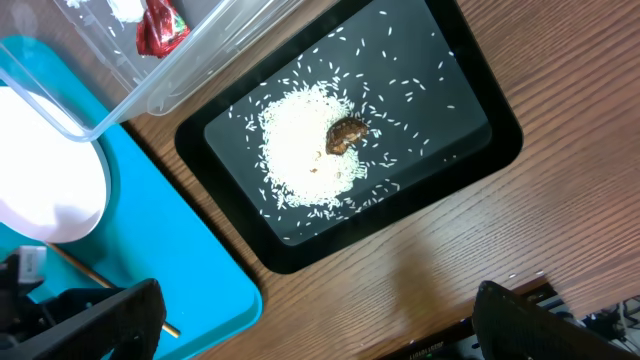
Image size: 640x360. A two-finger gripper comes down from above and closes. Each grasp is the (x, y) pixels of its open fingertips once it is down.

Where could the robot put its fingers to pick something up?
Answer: [[320, 124], [354, 155]]

